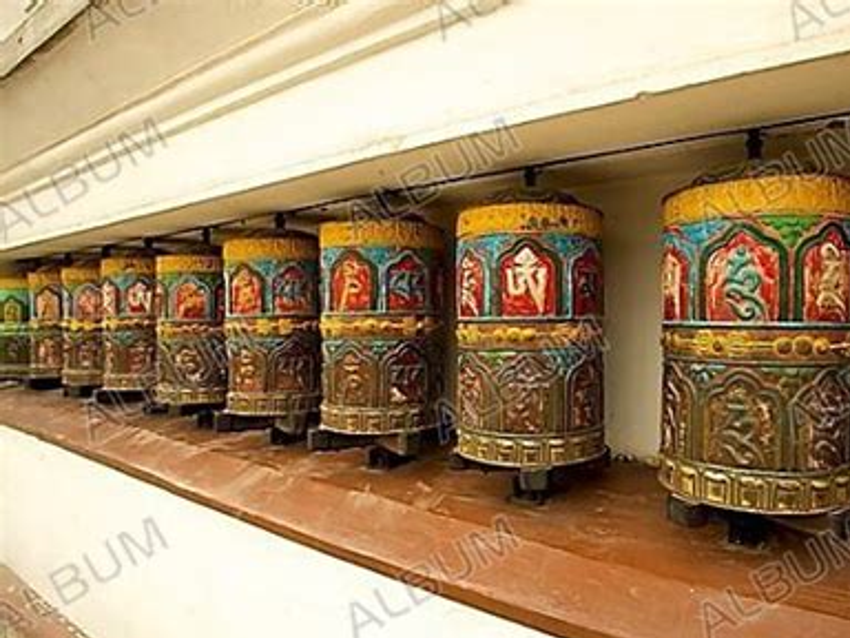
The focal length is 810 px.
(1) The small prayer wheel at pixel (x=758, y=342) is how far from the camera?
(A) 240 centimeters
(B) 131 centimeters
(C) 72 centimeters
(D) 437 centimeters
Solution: (C)
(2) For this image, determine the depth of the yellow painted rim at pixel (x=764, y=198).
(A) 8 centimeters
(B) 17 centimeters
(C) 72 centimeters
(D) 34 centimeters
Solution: (C)
